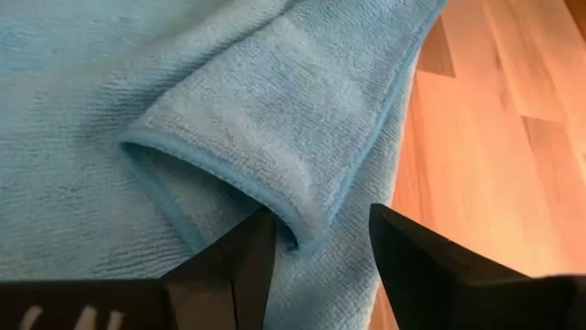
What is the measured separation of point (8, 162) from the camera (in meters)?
0.103

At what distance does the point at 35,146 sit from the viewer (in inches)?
4.23

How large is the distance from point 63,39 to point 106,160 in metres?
0.060

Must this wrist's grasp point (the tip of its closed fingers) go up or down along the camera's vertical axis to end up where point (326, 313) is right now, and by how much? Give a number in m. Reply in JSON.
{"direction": "down", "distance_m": 0.034}

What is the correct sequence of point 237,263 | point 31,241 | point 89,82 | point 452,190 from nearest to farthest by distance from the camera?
point 237,263 → point 31,241 → point 89,82 → point 452,190

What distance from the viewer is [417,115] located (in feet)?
0.539

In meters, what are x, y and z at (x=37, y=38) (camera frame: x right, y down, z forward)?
(-0.108, -0.053, 0.122)

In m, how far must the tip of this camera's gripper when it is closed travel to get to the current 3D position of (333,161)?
0.027

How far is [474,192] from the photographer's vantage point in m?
0.156

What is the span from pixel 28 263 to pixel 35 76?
0.240 feet

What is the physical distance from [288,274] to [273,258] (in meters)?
0.018

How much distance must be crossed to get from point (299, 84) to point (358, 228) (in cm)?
6.9

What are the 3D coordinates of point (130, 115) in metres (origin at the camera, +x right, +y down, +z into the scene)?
(-0.069, -0.020, 0.120)

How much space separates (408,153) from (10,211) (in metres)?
0.164

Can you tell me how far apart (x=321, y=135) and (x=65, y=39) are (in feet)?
0.385

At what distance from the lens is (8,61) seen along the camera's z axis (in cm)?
11.6

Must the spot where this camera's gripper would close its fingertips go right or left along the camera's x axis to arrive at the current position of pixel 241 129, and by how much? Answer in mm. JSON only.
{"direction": "left", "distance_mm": 33}

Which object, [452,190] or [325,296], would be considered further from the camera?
[452,190]

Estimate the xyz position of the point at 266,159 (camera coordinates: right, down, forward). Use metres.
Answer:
(-0.012, -0.003, 0.113)

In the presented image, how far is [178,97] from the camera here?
4.48 inches

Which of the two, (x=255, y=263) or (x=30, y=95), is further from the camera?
(x=30, y=95)

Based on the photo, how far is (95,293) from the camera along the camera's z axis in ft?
0.114

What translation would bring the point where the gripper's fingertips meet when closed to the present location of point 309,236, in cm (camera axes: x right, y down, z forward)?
(-0.6, 0.8, 0.1)

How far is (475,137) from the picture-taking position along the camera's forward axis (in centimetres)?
17.1

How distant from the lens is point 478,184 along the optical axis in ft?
0.520

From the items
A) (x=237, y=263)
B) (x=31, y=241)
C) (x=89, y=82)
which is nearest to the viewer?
(x=237, y=263)

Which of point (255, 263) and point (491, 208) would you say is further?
point (491, 208)
